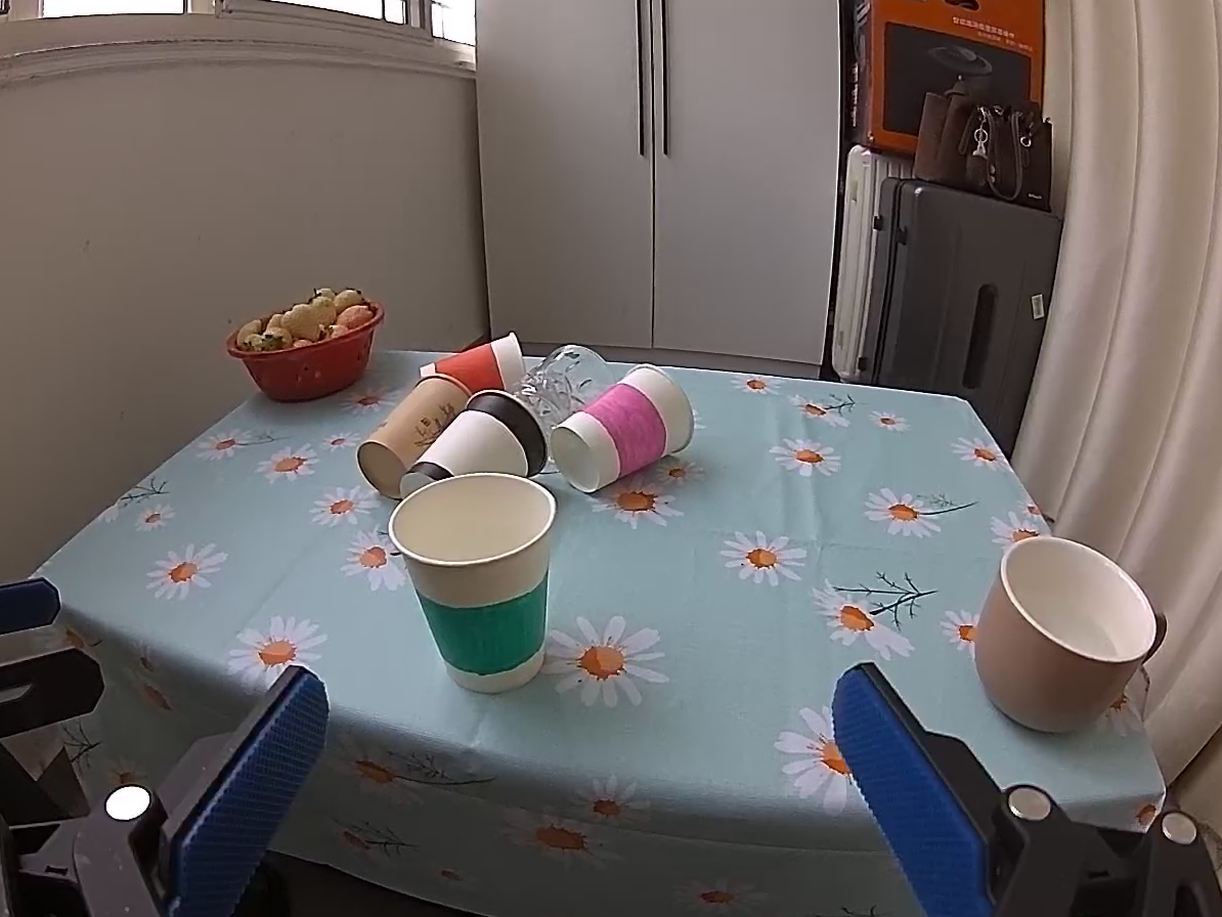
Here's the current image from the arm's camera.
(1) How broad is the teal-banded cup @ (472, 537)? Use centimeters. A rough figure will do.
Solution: 6cm.
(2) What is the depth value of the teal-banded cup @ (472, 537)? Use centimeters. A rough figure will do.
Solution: 30cm.
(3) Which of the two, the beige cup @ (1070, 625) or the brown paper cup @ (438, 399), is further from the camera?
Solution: The brown paper cup.
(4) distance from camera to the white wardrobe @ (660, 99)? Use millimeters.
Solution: 1404mm.
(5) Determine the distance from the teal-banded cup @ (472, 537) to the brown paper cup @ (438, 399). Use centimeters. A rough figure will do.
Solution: 20cm.
